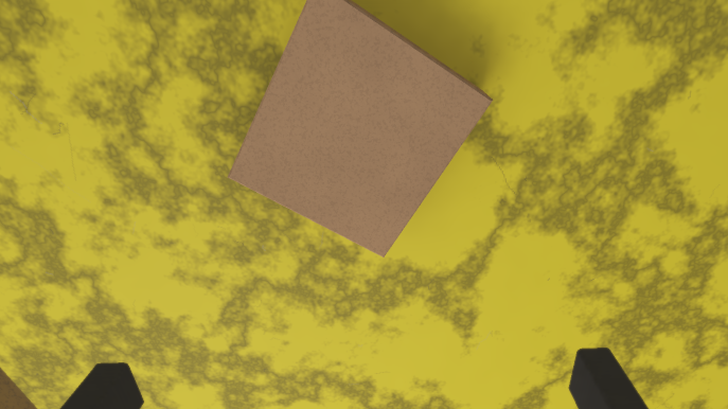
which closer to hand, the surface at [511, 213] or the box located at [355, 125]: the box located at [355, 125]
the surface at [30, 118] horizontal side vs hand: left
Aim at the surface at [30, 118] image vertical direction: up
jaw tips to the surface at [30, 118] forward along the tool axis: 13.5 cm
Euclidean distance to the surface at [259, 289] from fingertips: 16.7 cm
